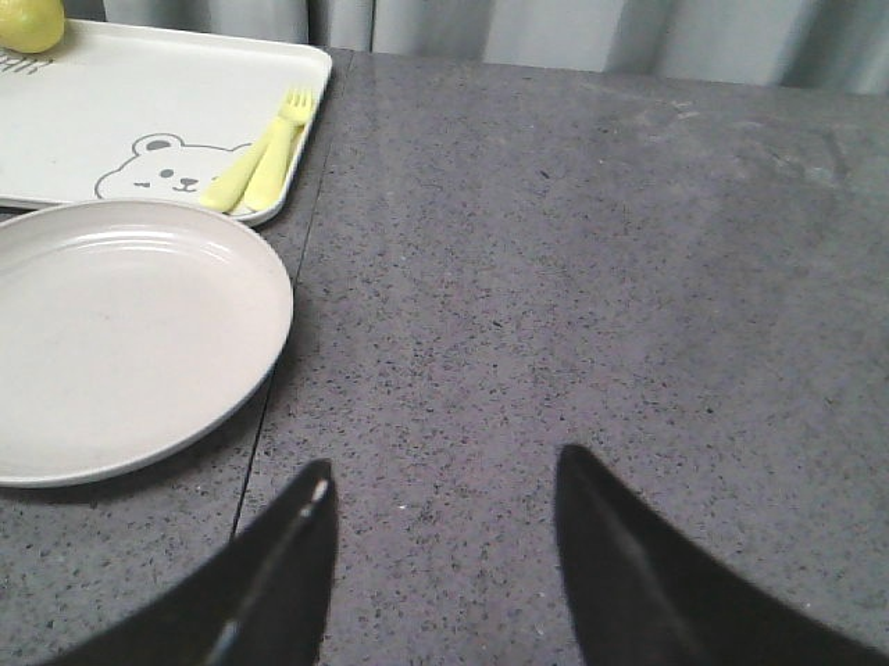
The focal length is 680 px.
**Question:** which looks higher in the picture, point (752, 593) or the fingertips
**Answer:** the fingertips

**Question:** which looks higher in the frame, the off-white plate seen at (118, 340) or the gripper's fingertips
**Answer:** the off-white plate seen at (118, 340)

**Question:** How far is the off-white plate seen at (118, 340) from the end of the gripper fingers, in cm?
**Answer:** 31.2 centimeters

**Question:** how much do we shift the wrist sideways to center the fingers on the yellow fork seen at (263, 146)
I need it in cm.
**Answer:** left 13.7 centimeters

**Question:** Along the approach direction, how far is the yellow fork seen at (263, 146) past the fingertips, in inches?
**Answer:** 16.5 inches

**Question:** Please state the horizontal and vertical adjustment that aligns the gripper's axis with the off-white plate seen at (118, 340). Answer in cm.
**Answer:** left 17.9 centimeters; down 7.2 centimeters

